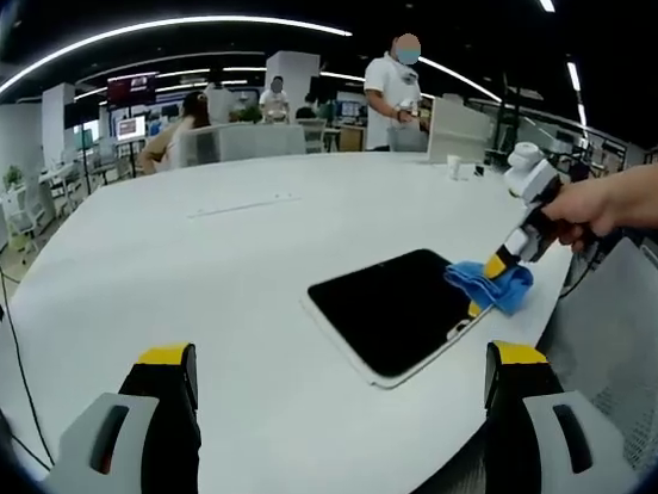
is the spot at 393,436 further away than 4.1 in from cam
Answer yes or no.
Yes.
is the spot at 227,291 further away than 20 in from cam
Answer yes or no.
No.
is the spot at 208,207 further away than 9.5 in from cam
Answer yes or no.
Yes.
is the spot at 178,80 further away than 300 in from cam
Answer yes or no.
No.
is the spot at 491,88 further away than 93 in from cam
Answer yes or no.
Yes.
